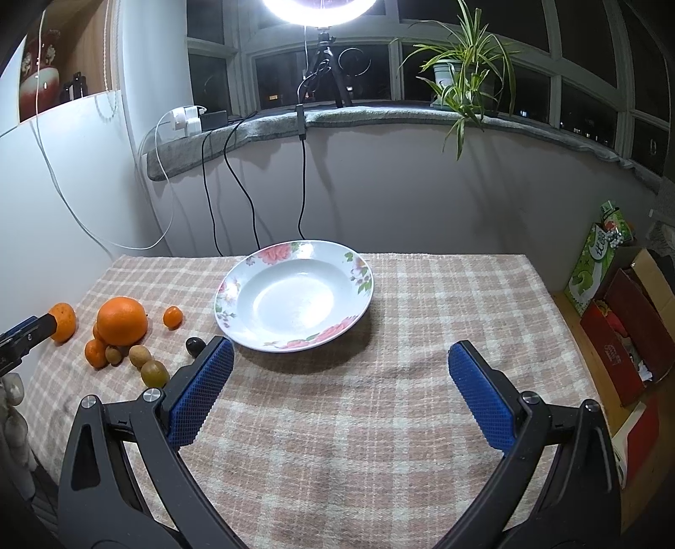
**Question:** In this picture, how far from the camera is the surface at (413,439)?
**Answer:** About 16.3 cm.

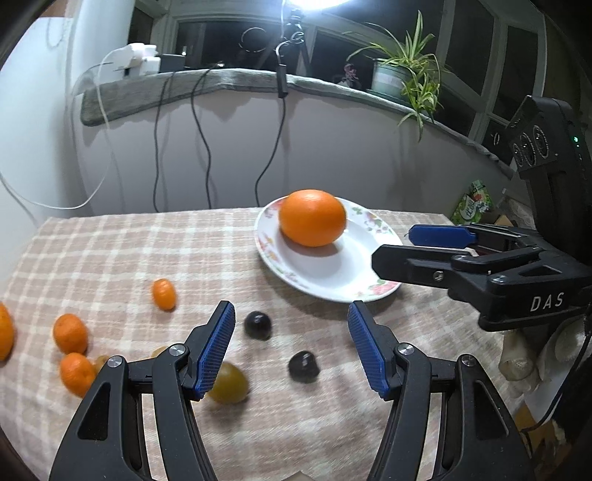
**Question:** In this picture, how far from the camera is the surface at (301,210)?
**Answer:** About 23.4 cm.

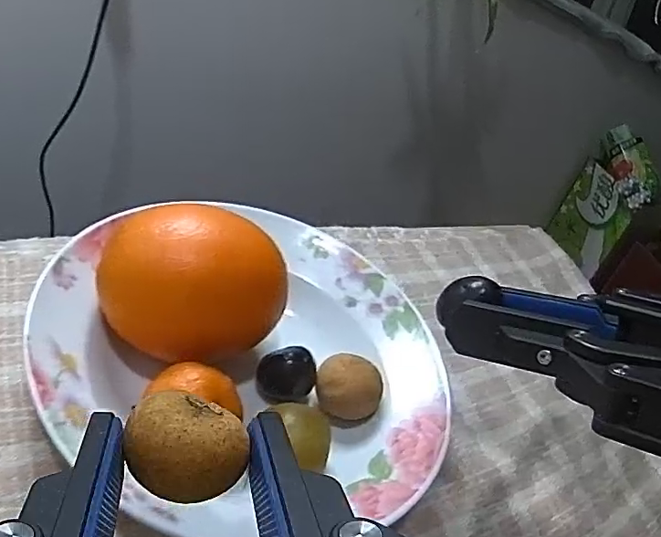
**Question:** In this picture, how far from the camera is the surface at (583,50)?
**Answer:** About 64.2 cm.

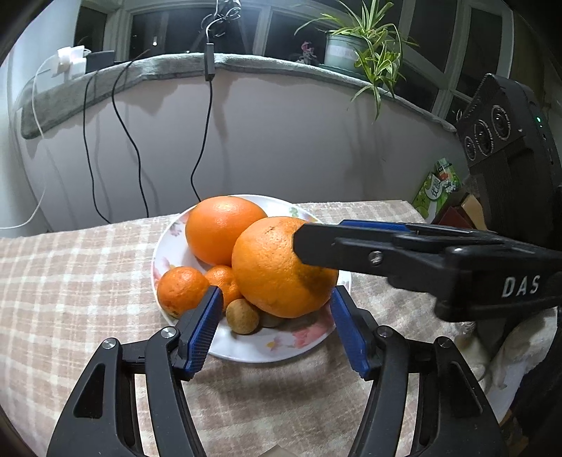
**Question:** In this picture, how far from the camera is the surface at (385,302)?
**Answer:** About 20.8 cm.

